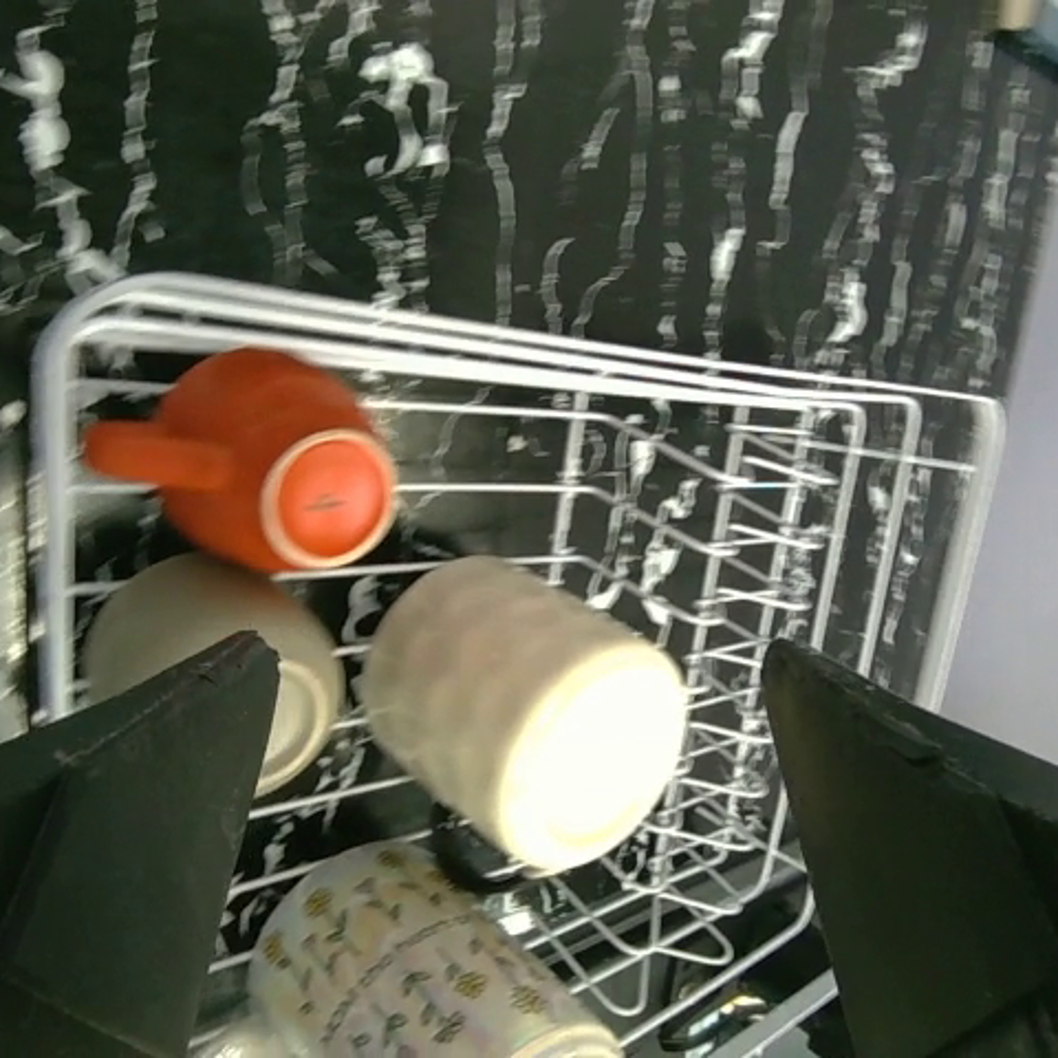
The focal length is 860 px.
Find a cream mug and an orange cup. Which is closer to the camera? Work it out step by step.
Cream mug: pixel (534, 715), depth ≈ 25.5 cm
Orange cup: pixel (263, 457), depth ≈ 21.6 cm
Compare the depths: 21.6 < 25.5
Closer: orange cup
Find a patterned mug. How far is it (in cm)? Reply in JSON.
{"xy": [378, 959], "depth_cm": 28.3}
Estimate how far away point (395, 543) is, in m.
0.34
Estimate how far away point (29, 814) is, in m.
0.07
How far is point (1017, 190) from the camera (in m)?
0.61
